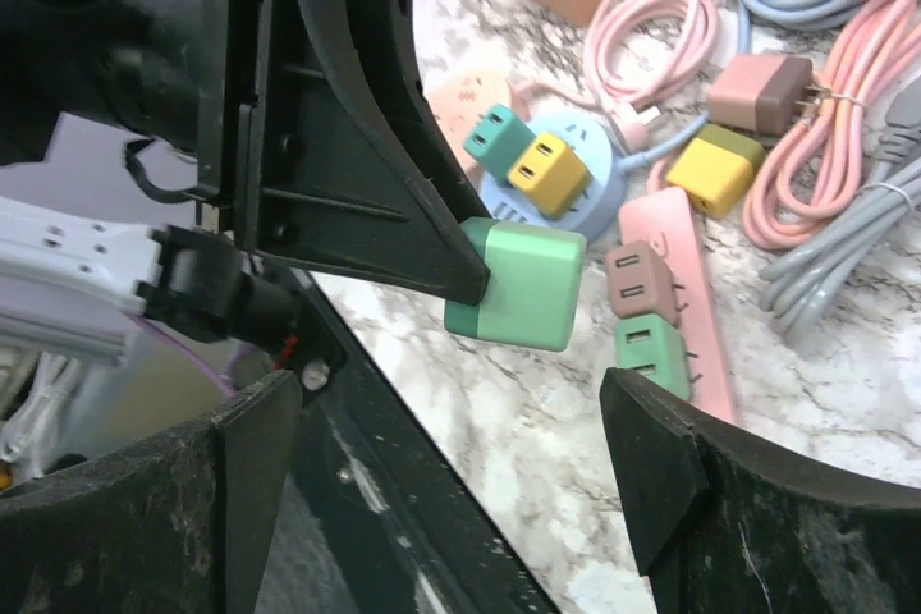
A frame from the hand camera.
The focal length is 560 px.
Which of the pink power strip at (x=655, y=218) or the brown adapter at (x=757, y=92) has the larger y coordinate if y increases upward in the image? The brown adapter
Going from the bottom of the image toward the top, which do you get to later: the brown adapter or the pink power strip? The brown adapter
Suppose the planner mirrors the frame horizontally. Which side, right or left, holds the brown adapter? Left
